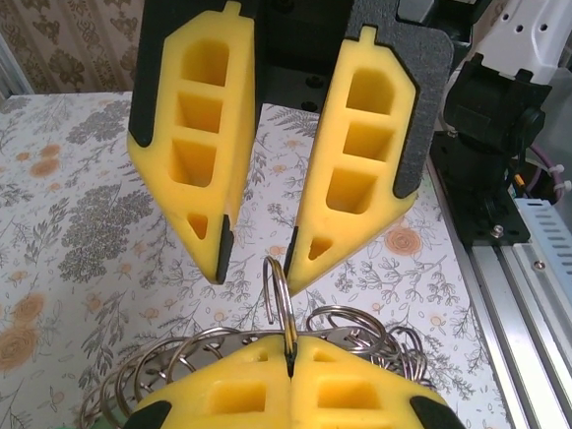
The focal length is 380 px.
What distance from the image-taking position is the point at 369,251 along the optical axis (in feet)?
1.349

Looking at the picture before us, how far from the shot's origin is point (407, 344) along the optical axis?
1.109ft

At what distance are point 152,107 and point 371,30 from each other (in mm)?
54

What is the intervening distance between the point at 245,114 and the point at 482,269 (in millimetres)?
369

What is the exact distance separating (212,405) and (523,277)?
1.307 ft

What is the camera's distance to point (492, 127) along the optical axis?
369 mm

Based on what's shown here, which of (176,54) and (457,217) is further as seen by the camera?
(457,217)

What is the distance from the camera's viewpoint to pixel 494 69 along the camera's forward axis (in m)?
0.357

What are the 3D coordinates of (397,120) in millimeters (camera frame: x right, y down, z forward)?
(26, -22, 90)

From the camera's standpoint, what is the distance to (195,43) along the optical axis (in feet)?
0.294

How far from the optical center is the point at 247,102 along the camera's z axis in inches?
3.89

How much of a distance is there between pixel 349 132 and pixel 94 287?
0.384 m

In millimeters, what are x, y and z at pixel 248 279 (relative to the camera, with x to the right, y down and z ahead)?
(-38, 67, 393)

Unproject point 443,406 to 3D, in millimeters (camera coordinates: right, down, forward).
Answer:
(25, 31, 62)

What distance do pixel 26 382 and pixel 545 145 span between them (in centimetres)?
65.8

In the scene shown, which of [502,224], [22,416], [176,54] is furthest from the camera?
[502,224]

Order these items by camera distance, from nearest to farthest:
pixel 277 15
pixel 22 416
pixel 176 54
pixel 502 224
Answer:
pixel 176 54 → pixel 277 15 → pixel 22 416 → pixel 502 224

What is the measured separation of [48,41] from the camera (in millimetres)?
685

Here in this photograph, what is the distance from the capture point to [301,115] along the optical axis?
600 mm

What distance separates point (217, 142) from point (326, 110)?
27mm

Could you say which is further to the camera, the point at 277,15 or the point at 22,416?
the point at 22,416

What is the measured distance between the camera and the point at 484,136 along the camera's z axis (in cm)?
37.9

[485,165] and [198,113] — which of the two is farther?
[485,165]
